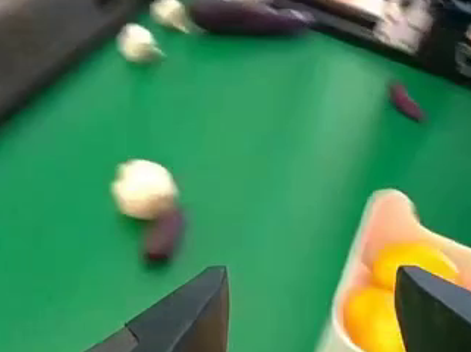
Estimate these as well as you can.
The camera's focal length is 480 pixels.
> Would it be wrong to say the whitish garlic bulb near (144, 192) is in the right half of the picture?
Yes
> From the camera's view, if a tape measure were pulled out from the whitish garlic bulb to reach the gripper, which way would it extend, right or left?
Right
